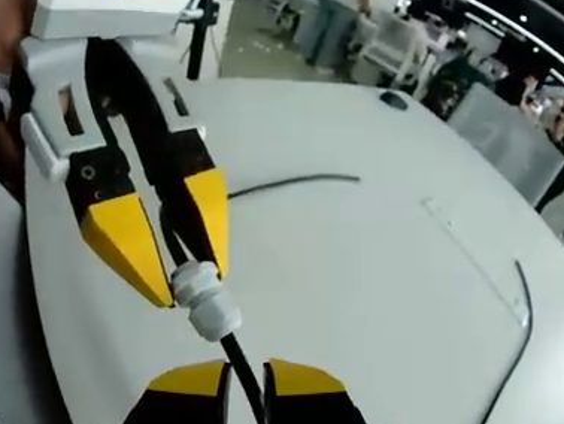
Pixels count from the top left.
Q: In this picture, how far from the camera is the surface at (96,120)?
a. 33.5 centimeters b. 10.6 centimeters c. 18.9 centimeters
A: b
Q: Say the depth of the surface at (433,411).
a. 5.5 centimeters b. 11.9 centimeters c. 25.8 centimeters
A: c
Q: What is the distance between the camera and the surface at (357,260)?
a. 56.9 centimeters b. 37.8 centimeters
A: b
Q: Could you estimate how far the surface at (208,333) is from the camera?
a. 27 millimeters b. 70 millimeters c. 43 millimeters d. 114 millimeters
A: d
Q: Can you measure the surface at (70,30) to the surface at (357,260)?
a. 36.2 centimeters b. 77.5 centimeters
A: a
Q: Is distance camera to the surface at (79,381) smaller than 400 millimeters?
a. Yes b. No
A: a
